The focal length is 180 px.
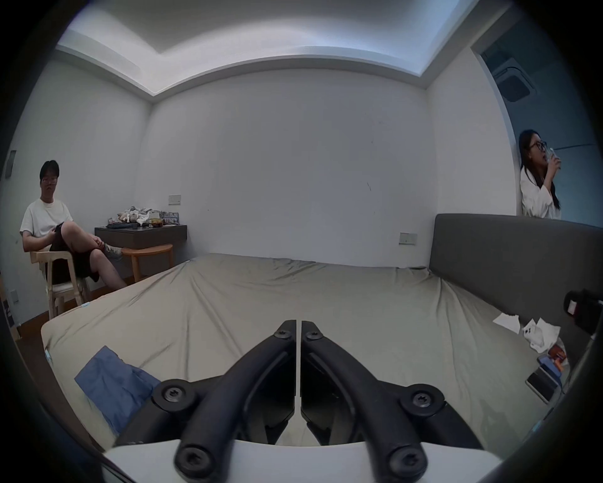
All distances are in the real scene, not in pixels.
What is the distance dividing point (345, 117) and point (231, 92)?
45.35 inches

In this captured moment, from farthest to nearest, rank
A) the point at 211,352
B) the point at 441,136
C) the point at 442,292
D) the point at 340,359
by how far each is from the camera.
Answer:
1. the point at 441,136
2. the point at 442,292
3. the point at 211,352
4. the point at 340,359

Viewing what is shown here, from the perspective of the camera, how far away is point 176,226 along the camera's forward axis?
135.7 centimetres

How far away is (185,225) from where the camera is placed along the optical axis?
1475 mm

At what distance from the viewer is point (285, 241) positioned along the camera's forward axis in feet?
4.72

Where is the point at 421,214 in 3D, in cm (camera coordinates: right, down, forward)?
(103.4, -24.1, 131.6)

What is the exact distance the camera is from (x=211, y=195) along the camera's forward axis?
1.44 metres

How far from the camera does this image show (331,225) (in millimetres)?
1395

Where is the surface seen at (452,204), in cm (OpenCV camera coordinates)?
(120.4, -30.0, 107.9)

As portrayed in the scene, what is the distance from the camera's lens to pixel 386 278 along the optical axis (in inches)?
43.93

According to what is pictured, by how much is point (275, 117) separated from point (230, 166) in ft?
1.91

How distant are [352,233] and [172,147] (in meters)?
2.00

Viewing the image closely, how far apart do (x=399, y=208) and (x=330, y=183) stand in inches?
24.33

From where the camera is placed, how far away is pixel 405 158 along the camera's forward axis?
126.2 centimetres

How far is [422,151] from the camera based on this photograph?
1.23 m

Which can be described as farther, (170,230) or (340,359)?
(170,230)

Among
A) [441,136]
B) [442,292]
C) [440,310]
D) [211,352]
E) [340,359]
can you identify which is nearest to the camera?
[340,359]

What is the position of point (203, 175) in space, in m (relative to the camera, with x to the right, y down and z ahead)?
(-0.899, -0.617, 1.414)

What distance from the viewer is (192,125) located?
4.419 feet

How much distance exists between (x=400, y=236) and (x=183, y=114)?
249.6cm

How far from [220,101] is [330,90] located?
107.5cm

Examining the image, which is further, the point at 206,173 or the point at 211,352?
the point at 206,173

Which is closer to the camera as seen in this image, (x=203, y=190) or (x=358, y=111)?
(x=358, y=111)
